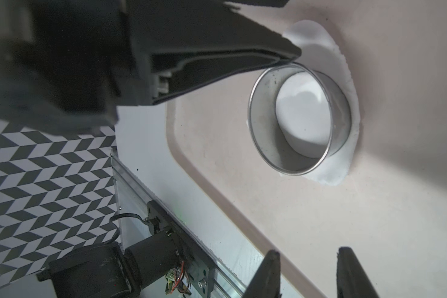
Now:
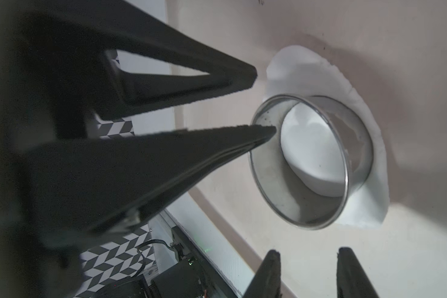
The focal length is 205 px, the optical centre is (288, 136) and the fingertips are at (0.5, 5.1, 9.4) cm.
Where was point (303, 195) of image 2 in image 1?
[284, 149]
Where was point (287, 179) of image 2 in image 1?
[274, 131]
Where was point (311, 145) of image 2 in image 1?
[301, 111]
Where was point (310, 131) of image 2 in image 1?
[303, 99]
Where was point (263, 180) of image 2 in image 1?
[255, 124]
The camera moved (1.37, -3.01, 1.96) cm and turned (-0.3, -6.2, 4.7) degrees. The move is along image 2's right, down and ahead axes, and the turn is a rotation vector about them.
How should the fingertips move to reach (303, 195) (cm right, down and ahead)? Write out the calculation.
In image 1: (284, 149)
Lens distortion: small
Without the rotation = (284, 149) rotated by (0.3, 6.2, -4.7) degrees = (307, 147)
Disparity in y = 147 − 195 = -48 px
Pixels from centre = 147 − 136 = 11 px
Depth = (focal length × move down − pixels from centre × move ahead) / disparity = (205 × (-3.01) − 11 × 1.96) / (-48) = (-617.05 − 21.56) / (-48) = -638.61 / (-48) = 13.3 cm
Right of the camera ≈ 0.9 cm
Down from the camera ≈ 3.6 cm
Offset = (right, down, depth) − fingertips = (0.9, 3.6, 13.3) − (0.5, 5.1, 9.4) = (0.4, -1.5, 3.9) cm
Between the fingers? no
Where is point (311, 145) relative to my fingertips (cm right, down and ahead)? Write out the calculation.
In image 1: (301, 111)
Lens distortion: small, but non-square pixels can throw off triangulation
Depth ≈ 13.2 cm
Right of the camera = (x − centre x) × depth / focal length = (311 − 288) × 13.2 / 205 = 1.5 cm
Down from the camera = (y − centre y) × depth / focal length = (145 − 136) × 13.2 / 205 = 0.6 cm
Offset = (right, down, depth) − fingertips = (1.5, 0.6, 13.2) − (0.5, 5.1, 9.4) = (1.0, -4.5, 3.8) cm
Between the fingers? no
